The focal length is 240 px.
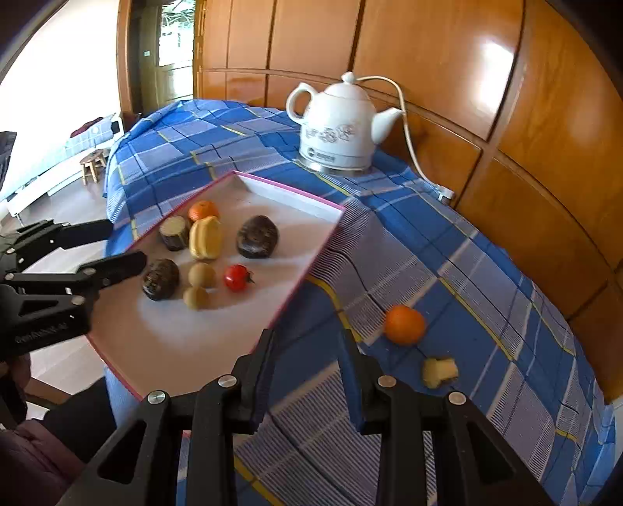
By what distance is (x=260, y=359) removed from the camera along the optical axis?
91 mm

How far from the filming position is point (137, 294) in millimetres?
214

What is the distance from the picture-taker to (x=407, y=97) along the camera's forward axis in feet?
1.263

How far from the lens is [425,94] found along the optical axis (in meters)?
0.350

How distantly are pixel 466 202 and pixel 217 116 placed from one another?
30.38 inches

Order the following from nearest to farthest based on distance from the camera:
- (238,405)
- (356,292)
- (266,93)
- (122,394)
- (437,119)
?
(238,405) < (122,394) < (356,292) < (437,119) < (266,93)

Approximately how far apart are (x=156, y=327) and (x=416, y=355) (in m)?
0.263

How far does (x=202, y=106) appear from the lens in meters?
0.683

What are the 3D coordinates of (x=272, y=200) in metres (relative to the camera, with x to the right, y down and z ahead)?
(-0.049, -0.104, 0.336)

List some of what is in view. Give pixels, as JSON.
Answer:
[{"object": "small stool", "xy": [93, 161]}]

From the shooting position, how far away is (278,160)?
43.4cm

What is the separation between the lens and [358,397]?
0.071 m

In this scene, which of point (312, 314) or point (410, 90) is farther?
point (410, 90)

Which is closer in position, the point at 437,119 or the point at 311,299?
the point at 311,299

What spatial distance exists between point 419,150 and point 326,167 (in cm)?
22.8

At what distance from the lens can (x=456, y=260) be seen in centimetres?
31.5

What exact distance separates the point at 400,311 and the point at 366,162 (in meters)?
0.326

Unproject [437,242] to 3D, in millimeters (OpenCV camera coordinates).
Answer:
(205, -45, 333)
